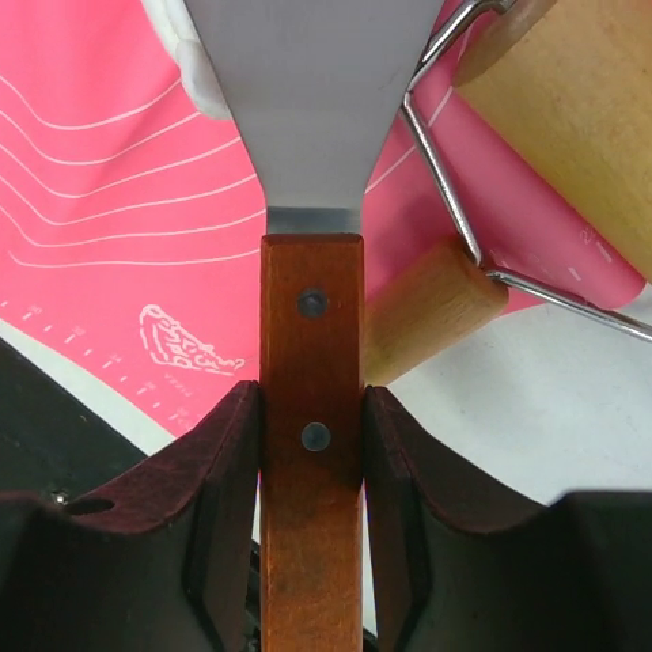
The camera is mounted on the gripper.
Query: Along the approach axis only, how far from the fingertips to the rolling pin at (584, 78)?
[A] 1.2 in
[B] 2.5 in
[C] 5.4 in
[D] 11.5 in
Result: A
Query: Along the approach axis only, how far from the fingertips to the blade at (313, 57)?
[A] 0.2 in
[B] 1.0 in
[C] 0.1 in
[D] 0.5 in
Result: B
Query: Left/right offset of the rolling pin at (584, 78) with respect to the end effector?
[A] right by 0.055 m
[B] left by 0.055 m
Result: A
